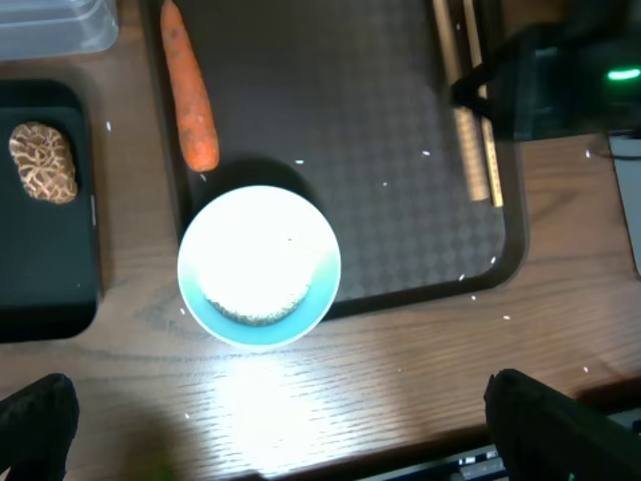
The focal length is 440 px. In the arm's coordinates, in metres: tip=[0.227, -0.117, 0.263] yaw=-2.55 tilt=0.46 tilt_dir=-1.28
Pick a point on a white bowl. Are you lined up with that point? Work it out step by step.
White bowl: at (258, 265)
Where the gripper would land: (233, 275)
Gap right in the image ≈ 0.021 m
Gap up in the image ≈ 0.008 m
Image right, in the arm's axes = (cos(yaw), sin(yaw)) = (cos(-2.55), sin(-2.55)) = (-0.830, -0.558)
Image up, in the arm's axes = (-sin(yaw), cos(yaw)) = (0.558, -0.830)
Move = gap right × image right + gap up × image up = 0.021 × (-0.830, -0.558) + 0.008 × (0.558, -0.830) = (-0.013, -0.018) m
New position = tip + move = (0.227, -0.117) + (-0.013, -0.018) = (0.214, -0.135) m
Distance to move = √((-0.013)² + (-0.018)²) = 0.022 m
Lined up (within 0.02 m)? 0.022 ≥ 0.02, so no
